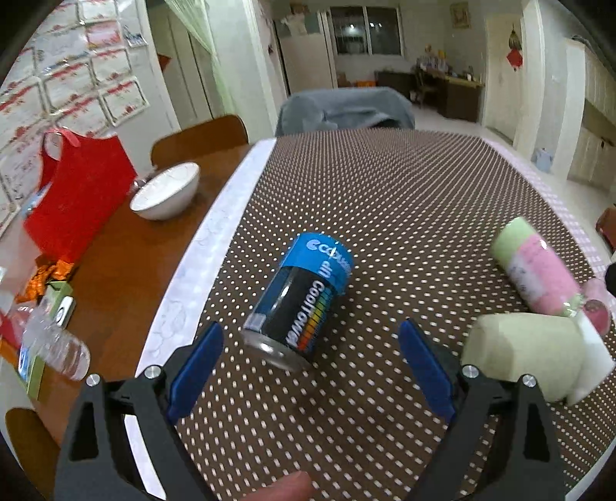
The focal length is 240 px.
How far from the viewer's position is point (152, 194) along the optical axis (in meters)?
0.430

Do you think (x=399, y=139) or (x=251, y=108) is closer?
(x=399, y=139)

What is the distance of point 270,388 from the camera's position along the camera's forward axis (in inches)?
7.27

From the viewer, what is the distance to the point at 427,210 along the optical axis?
311 millimetres

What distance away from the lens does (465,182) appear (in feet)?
1.153

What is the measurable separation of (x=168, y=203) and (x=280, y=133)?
0.579 meters

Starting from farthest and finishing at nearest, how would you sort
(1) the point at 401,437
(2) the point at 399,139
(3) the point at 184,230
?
(2) the point at 399,139, (3) the point at 184,230, (1) the point at 401,437

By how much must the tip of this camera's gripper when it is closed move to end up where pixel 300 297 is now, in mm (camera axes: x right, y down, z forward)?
(-8, -5, 44)

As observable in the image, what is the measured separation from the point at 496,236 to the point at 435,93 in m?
4.162

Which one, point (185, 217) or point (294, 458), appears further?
point (185, 217)

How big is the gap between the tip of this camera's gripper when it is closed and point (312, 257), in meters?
0.074

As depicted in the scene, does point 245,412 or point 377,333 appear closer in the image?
point 245,412

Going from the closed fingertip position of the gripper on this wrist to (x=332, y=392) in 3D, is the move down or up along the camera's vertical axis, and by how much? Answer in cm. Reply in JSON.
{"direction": "down", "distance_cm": 7.8}

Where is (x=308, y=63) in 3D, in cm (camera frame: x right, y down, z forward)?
(-4.0, -278.7, 256.5)

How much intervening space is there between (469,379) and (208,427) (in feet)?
0.694

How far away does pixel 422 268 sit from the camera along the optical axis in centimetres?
24.7

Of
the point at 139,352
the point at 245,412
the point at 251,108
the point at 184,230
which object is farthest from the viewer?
the point at 251,108

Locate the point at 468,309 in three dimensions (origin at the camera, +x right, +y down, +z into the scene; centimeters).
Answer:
(16.3, 5.4, 20.1)

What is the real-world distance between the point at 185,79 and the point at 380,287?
2296 millimetres

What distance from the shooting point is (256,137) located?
204.7 cm

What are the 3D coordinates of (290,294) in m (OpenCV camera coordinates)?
(-0.015, 0.027, 0.176)

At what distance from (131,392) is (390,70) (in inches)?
204.51

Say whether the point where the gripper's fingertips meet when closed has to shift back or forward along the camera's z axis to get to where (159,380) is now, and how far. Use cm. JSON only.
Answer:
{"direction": "back", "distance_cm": 6.9}

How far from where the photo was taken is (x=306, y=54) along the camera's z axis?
244.9cm

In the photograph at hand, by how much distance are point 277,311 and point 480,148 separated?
635 mm

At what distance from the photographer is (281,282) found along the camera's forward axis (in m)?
0.186

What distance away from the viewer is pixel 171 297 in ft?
0.881
